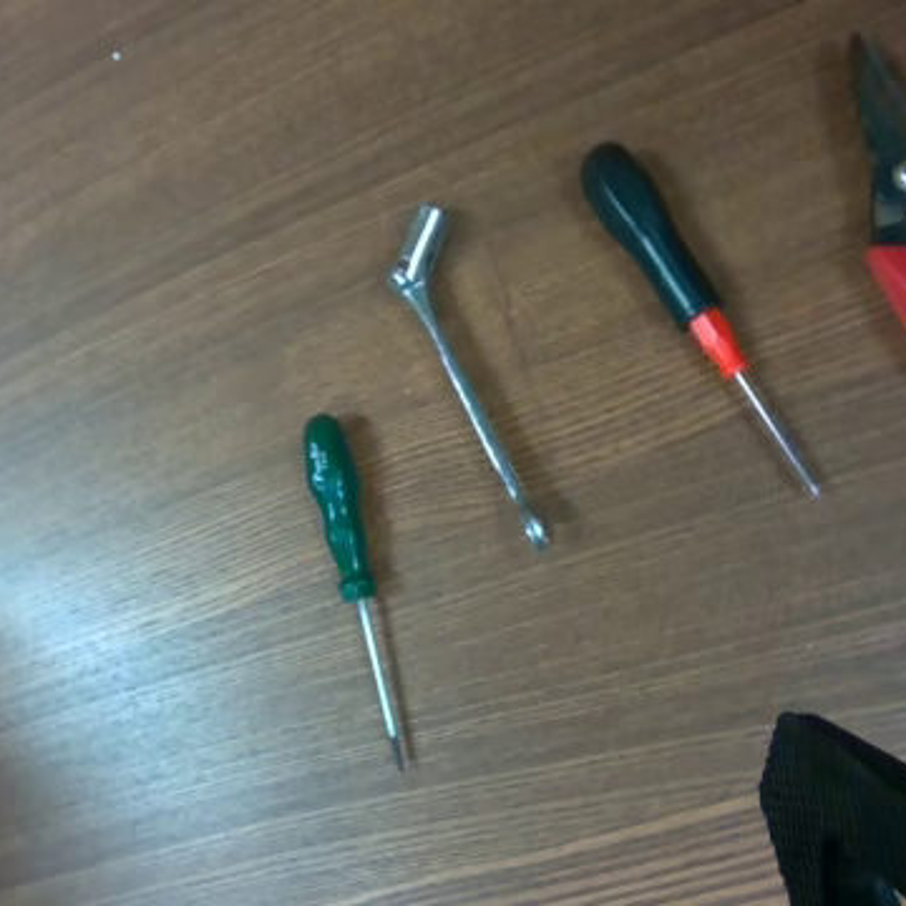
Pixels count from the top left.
**Hauling the red collar @ (718, 341) over to the silver wrench @ (469, 403), which side of the red collar @ (718, 341) is the leading side, right or left?
(A) left
(B) right**
(A)

**If the arm slides the silver wrench @ (469, 403) to the right in the image, does that move it away from or toward the red collar @ (718, 341)?
(A) away from
(B) toward**
(B)

**If a gradient fades the image to black at its bottom edge, which of the red collar @ (718, 341) or the green screwdriver @ (338, 502) would be dimmed more?
(A) the red collar
(B) the green screwdriver**
(B)

